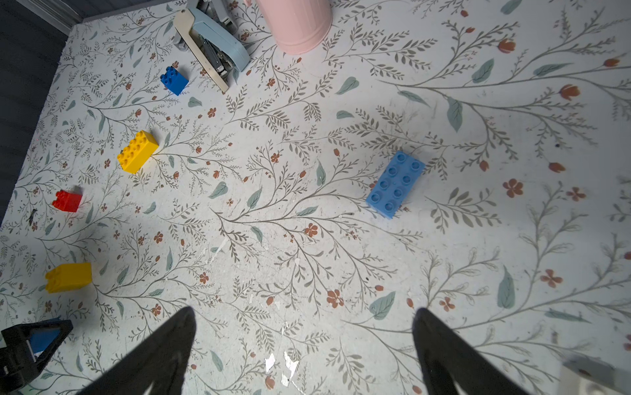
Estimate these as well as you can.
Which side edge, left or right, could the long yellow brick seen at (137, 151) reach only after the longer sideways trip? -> right
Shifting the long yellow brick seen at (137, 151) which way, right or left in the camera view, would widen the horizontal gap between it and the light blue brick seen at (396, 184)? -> left
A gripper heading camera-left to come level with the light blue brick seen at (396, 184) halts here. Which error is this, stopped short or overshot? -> overshot
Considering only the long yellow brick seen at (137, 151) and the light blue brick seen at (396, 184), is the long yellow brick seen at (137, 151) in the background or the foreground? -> the background
